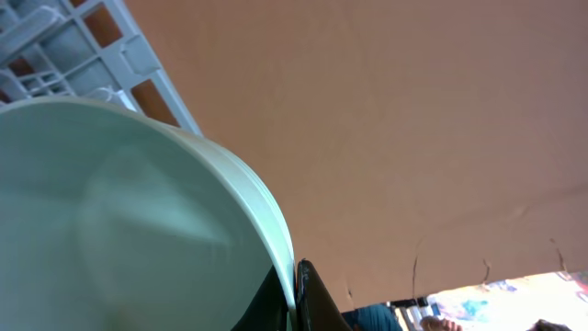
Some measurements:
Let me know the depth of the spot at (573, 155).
0.370m
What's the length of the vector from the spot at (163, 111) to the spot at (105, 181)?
0.170m
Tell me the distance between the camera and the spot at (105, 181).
0.129m
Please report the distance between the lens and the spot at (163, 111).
0.284m
